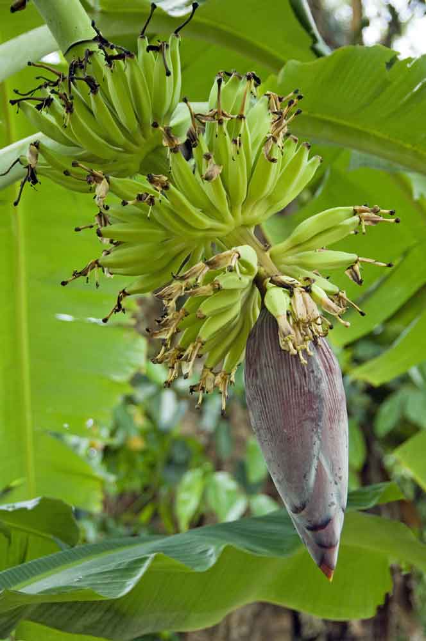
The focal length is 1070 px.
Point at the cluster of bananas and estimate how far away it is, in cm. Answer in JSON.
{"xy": [195, 201], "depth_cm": 105.8}
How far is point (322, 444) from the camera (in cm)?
94.9
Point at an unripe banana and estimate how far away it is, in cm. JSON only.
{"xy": [314, 227], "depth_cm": 106.9}
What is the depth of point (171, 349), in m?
1.047
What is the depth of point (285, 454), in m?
0.951
